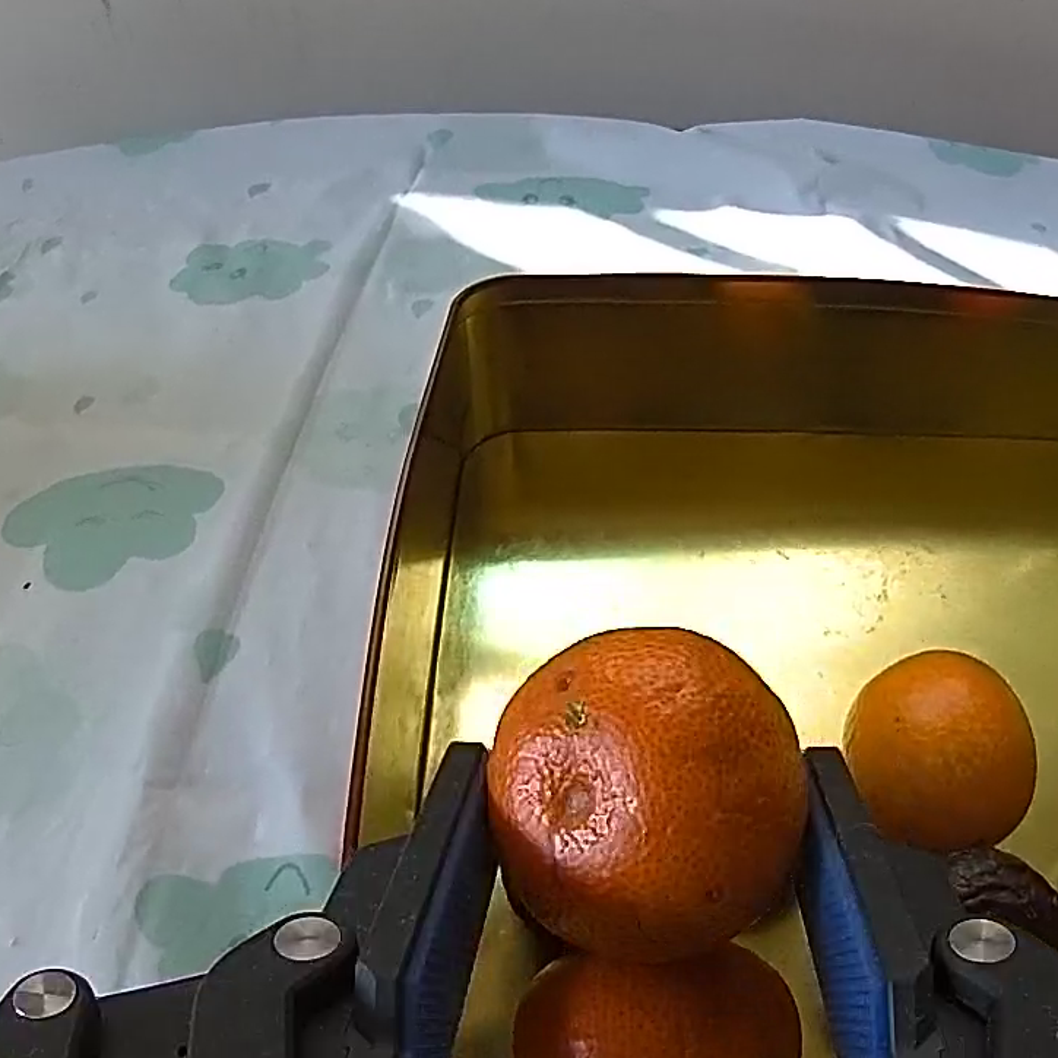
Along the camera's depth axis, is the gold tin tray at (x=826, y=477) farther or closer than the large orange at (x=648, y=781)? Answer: farther
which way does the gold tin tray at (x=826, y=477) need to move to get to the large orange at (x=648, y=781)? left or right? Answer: left
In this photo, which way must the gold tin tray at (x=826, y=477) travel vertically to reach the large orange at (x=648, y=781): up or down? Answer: down
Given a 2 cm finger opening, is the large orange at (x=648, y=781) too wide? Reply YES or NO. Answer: YES
